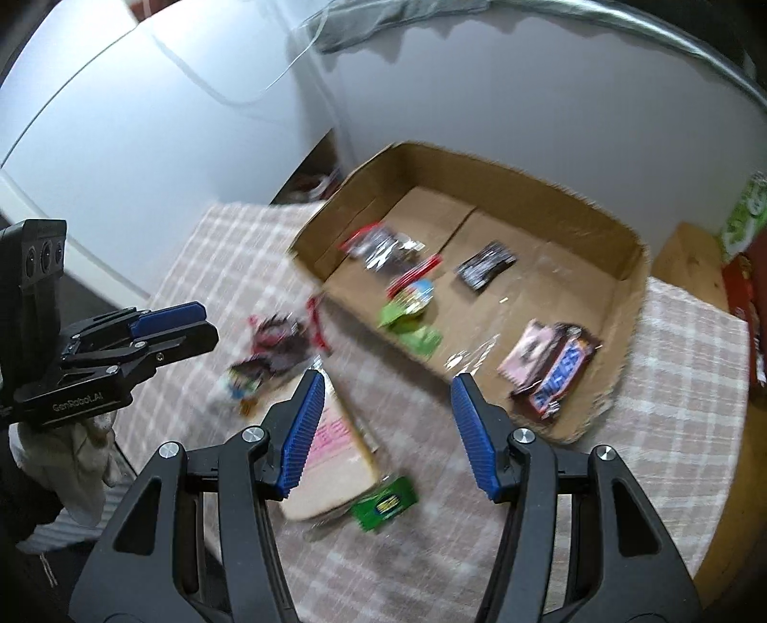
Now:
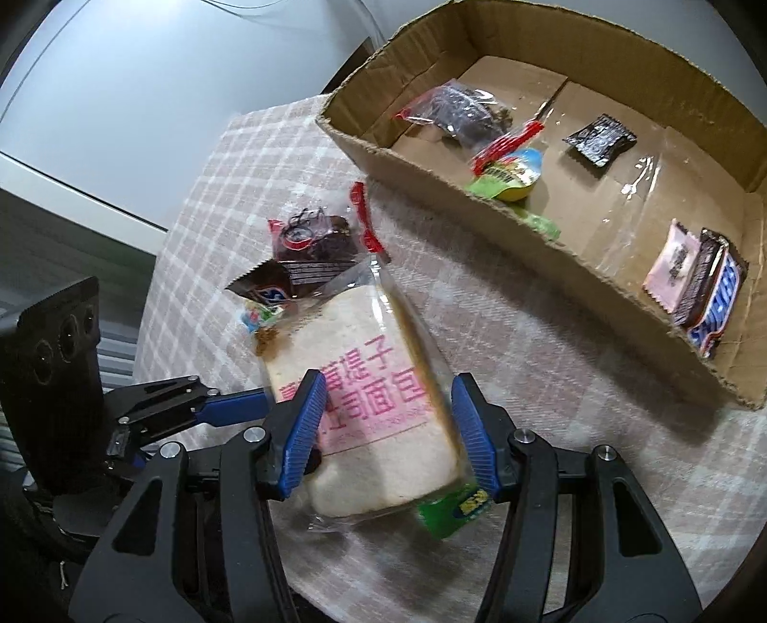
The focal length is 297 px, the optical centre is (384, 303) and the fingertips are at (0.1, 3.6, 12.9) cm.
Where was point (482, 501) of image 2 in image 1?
[394, 503]
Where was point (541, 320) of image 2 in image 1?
[429, 394]
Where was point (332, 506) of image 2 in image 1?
[295, 512]
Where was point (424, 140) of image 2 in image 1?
[359, 266]
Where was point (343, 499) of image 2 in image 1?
[302, 505]
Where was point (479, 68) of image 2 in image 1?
[407, 200]
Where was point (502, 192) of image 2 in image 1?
[399, 317]
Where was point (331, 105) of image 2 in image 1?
[297, 241]
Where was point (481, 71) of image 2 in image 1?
[408, 204]
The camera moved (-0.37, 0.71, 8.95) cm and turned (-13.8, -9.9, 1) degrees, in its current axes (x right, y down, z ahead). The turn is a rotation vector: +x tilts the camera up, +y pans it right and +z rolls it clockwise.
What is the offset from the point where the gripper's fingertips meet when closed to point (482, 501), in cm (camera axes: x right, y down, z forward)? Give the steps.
Match in image 1: (394, 503)
Lens distortion: too large to triangulate
Depth ≈ 10.6 cm
Right of the camera ≈ 4.4 cm
Down from the camera ≈ 8.9 cm
From the fingertips = (right, down, depth) - fingertips = (4.4, 8.9, 10.6) - (0.1, 3.6, 12.9) = (4.3, 5.3, -2.3) cm
Between the fingers? no
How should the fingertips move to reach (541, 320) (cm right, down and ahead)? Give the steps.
Match in image 1: (429, 394)
Lens distortion: too large to triangulate
Depth ≈ 12.9 cm
Right of the camera ≈ 7.6 cm
Down from the camera ≈ 0.9 cm
From the fingertips = (right, down, depth) - fingertips = (7.6, 0.9, 12.9) - (0.1, 3.6, 12.9) = (7.5, -2.7, 0.0) cm
Between the fingers? no
